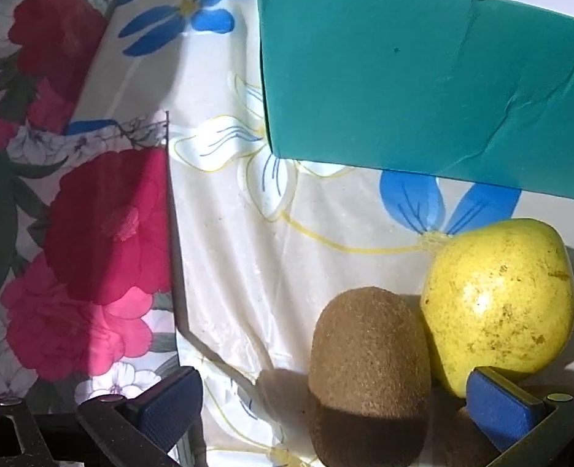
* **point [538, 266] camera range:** 13.9 centimeters
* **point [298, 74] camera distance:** 18.5 centimeters
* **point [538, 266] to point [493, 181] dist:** 9.4 centimeters
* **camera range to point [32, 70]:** 24.1 centimeters
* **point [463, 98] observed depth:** 17.7 centimeters
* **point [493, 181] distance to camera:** 22.2 centimeters
